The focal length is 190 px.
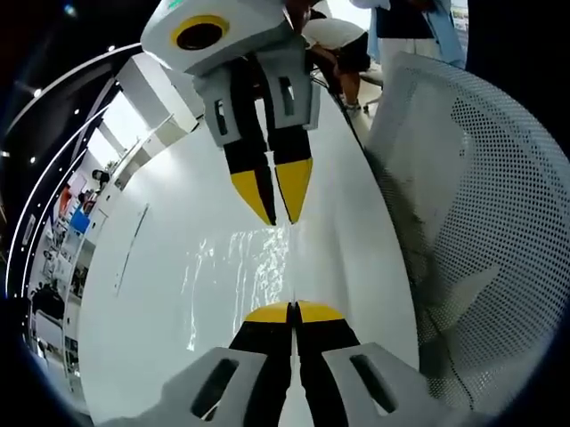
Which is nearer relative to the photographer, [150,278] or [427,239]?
[427,239]

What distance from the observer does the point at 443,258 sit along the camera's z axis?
5.06 inches

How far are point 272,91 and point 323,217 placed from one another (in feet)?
0.51

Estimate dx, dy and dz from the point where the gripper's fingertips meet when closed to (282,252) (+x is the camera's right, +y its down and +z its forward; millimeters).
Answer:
(-5, -6, 91)

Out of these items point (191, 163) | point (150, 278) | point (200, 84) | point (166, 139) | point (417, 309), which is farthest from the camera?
point (166, 139)

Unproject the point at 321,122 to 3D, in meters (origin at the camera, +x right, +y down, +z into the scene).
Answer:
(0.066, -0.191, 0.356)

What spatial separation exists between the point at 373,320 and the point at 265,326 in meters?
0.12

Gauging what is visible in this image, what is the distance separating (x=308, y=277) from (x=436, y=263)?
13.4 cm

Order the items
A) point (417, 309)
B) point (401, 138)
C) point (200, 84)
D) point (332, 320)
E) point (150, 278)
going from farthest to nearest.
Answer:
point (150, 278)
point (401, 138)
point (417, 309)
point (200, 84)
point (332, 320)

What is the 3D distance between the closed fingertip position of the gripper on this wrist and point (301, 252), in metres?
0.08

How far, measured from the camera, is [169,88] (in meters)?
3.06

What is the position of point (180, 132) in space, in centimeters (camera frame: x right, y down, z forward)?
(-237.1, -177.9, 332.0)

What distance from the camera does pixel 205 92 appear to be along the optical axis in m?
0.11

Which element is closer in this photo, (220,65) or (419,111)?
(220,65)

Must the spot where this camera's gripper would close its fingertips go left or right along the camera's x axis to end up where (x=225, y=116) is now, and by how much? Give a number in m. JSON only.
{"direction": "left", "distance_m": 0.042}

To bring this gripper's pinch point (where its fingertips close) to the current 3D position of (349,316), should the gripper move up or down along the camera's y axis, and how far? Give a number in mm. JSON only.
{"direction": "down", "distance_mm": 44}

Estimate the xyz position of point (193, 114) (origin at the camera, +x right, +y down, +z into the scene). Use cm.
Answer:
(-251.2, -261.4, 398.1)

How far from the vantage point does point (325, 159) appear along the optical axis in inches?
11.12

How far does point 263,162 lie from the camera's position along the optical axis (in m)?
0.13

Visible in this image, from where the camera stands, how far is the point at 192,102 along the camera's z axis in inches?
148.43

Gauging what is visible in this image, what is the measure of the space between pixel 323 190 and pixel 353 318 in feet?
0.53

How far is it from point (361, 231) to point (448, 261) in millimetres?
102

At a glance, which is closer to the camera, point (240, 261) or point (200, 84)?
point (200, 84)

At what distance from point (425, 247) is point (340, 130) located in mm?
254

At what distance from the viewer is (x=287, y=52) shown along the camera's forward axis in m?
0.08

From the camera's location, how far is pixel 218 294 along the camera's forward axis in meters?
0.21

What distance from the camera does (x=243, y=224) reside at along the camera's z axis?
0.26 meters
